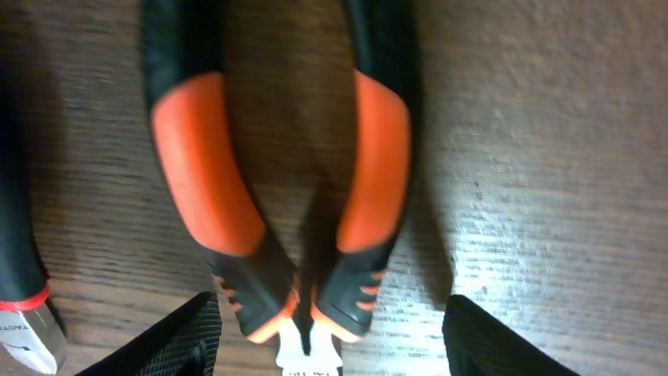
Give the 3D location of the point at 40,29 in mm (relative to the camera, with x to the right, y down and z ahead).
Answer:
(-63, -34, 73)

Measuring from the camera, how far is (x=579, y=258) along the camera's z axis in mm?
93

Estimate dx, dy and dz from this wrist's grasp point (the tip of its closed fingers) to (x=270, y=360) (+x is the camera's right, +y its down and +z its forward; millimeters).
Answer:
(-20, 23, 17)

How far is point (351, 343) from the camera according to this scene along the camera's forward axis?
10.8 cm

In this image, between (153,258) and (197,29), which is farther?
(153,258)

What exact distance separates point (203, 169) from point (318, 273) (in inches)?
1.80

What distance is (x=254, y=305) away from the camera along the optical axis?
81 mm

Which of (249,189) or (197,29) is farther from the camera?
(249,189)

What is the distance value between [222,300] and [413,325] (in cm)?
5.9

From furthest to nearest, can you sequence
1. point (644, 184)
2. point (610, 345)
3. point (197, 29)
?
point (610, 345), point (644, 184), point (197, 29)

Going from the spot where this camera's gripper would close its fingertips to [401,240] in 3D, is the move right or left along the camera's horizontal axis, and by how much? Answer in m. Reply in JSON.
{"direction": "right", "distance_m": 0.019}

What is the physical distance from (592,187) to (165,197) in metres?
0.109

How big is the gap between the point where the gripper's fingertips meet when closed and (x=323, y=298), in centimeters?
1.5

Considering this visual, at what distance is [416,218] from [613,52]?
0.055m

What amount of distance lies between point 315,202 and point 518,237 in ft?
0.180

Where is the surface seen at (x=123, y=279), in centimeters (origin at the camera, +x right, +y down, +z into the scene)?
(-6.1, 2.7, 10.0)

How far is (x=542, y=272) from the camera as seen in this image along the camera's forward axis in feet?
0.310

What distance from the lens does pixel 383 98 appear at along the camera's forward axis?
6.6 centimetres

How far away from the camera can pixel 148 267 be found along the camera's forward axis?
0.098 metres

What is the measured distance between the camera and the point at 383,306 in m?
0.101

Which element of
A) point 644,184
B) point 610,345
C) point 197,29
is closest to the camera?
point 197,29

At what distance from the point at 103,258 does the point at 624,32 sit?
5.50 inches

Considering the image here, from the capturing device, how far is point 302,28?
0.071 meters

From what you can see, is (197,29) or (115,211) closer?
(197,29)

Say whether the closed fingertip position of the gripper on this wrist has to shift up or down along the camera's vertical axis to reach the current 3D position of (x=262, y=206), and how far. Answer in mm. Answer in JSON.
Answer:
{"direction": "up", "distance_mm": 30}

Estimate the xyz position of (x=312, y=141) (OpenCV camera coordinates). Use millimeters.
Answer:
(-4, -11, 81)

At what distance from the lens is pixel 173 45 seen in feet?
0.199
